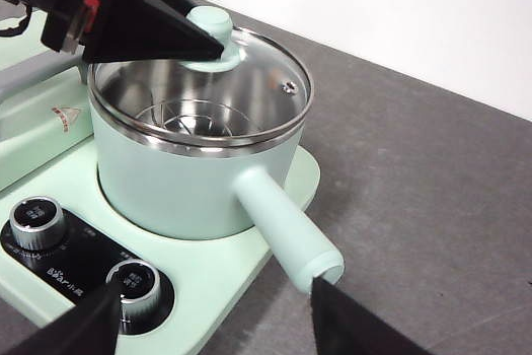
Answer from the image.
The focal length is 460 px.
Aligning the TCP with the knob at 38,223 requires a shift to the left.
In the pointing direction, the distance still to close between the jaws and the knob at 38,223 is 6.6 in.
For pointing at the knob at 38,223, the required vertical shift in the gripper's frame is down.
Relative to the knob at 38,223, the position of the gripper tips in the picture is lower.
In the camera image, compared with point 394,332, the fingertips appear higher.
